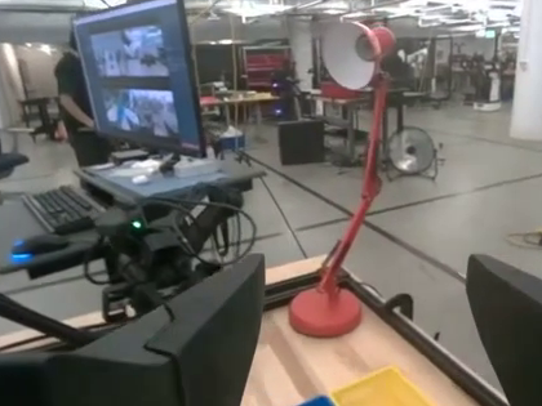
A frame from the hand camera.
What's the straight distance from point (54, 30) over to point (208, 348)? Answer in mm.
6577 mm
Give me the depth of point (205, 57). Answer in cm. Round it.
559 cm
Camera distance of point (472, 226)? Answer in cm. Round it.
341 cm
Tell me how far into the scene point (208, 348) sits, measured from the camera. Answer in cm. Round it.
7 cm
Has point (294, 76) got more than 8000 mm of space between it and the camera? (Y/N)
N
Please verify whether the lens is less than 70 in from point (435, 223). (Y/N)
N
